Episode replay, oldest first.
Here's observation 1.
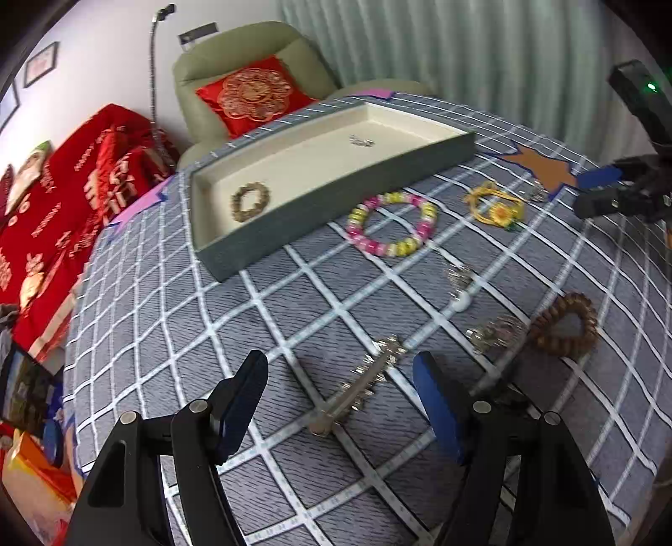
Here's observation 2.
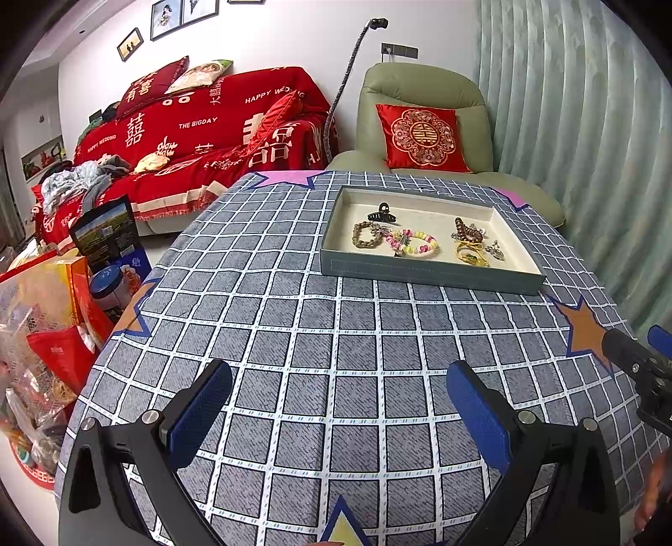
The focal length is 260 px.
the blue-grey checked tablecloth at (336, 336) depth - 23.6 centimetres
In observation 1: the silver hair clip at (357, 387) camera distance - 12.1 centimetres
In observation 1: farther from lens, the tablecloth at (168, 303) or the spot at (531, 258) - the tablecloth at (168, 303)
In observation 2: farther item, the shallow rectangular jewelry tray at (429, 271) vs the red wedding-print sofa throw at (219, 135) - the red wedding-print sofa throw
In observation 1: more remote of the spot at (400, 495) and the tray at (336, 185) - the tray at (336, 185)
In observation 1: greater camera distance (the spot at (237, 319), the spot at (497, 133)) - the spot at (497, 133)
